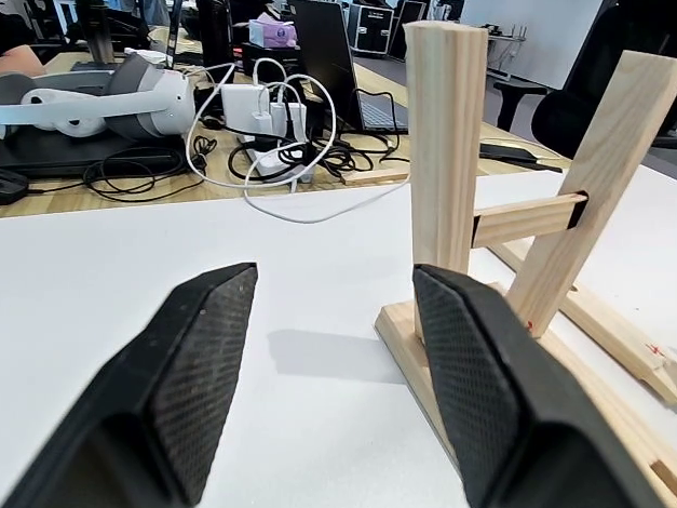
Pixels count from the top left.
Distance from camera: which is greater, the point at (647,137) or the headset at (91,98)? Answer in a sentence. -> Depth comparison of the point at (647,137) and the headset at (91,98): the farther is the headset at (91,98).
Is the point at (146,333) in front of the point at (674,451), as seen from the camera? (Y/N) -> Y.
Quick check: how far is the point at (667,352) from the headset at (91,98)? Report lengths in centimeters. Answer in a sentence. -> As the crow flies, the point at (667,352) to the headset at (91,98) is 73.1 centimetres.
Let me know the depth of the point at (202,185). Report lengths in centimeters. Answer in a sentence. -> From the viewpoint of this photo, the point at (202,185) is 48.9 centimetres away.
